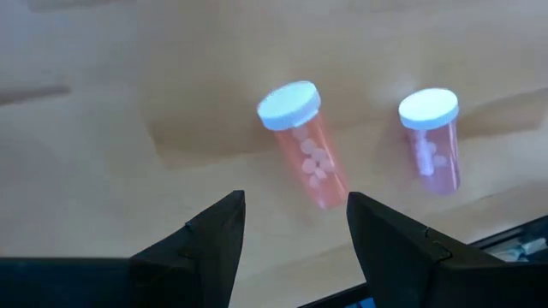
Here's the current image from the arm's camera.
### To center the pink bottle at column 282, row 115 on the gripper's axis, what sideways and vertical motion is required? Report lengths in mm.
7 left, 27 up

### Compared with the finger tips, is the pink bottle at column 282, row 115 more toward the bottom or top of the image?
top

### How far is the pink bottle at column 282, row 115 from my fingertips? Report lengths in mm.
50

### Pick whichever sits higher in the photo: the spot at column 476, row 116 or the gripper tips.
the spot at column 476, row 116

